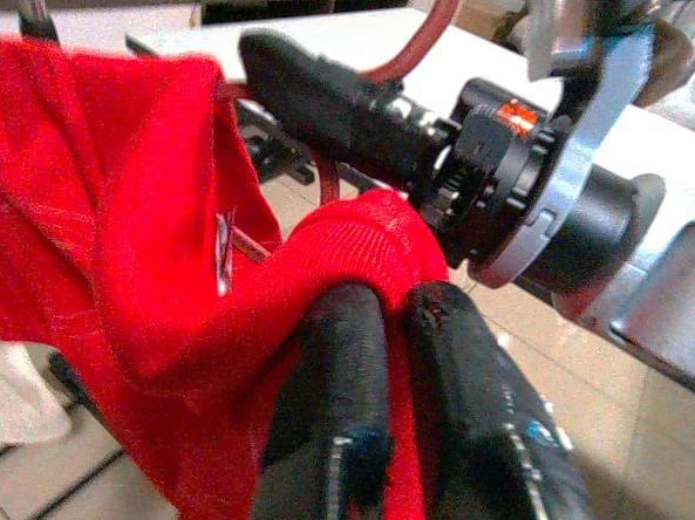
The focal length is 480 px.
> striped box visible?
nope
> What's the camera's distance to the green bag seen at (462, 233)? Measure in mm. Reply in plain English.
I'd need a view that shows the green bag, and this one doesn't.
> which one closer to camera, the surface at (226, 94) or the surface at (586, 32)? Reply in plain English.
Closer: the surface at (586, 32)
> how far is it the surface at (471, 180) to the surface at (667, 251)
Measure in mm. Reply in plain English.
They're about 61 mm apart.
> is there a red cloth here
yep
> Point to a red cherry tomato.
I'd need a view that shows the red cherry tomato, and this one doesn't.
